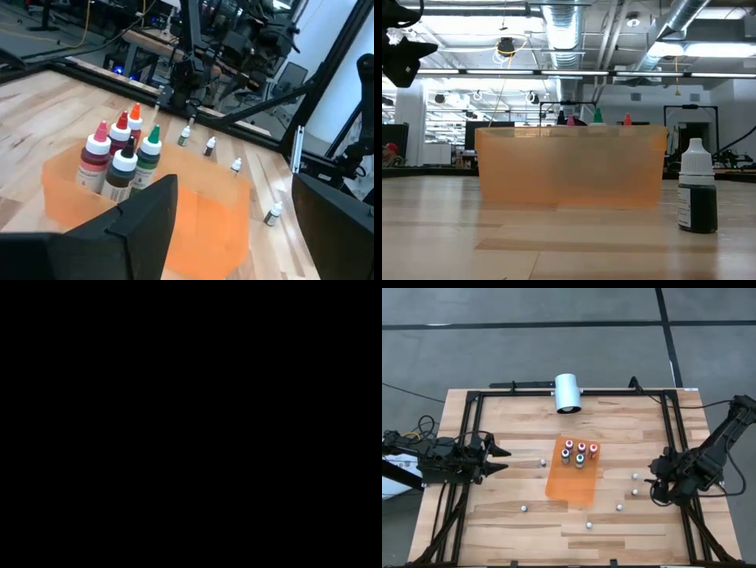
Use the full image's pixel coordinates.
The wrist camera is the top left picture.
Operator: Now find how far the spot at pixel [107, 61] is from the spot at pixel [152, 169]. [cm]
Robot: 317.3cm
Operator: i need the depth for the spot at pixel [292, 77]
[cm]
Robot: 418.1cm
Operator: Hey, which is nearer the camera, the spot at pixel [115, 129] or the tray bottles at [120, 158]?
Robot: the tray bottles at [120, 158]
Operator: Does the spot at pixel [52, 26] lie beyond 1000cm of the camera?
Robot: no
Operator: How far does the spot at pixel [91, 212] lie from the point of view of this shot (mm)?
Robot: 317mm
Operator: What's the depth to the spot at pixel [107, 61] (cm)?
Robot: 326.2cm
